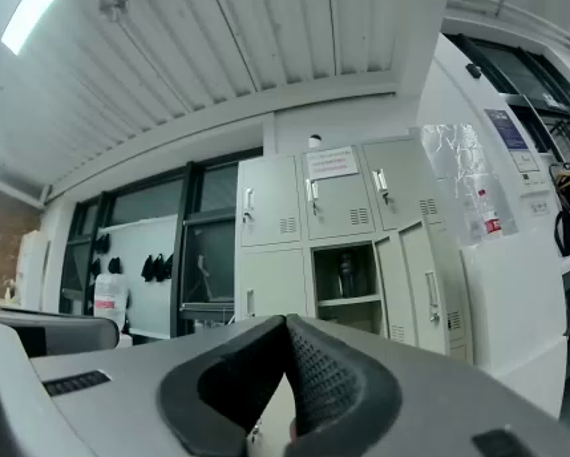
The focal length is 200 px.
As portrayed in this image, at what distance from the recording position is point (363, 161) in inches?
34.55

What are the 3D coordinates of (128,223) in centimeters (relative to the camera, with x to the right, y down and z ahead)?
(-200.5, -3.3, 219.6)

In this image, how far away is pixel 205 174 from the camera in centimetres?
213.9

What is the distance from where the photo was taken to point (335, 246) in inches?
31.67

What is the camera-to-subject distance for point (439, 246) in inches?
27.14

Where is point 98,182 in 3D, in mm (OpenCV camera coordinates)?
(-2748, -632, 2290)

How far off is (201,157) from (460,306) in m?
2.475

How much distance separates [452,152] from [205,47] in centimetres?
197.2

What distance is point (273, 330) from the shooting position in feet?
0.336

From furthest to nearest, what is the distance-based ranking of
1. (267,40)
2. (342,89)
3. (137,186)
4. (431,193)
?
(137,186), (342,89), (267,40), (431,193)

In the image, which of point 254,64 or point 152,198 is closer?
point 254,64

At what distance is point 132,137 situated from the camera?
2.074 m

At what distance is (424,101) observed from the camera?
147.6 centimetres

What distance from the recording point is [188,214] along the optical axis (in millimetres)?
1927

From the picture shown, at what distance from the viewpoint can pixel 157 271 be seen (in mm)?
1865

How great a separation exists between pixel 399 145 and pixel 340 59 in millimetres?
1307

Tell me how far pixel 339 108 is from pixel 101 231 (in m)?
3.431

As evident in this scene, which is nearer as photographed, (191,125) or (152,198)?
(191,125)

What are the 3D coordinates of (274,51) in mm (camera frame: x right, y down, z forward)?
(-92, -1511, 1355)

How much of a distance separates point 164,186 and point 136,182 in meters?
0.584

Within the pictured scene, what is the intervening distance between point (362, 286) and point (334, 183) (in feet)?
1.572

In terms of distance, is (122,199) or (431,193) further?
(122,199)

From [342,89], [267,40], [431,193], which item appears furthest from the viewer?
[342,89]
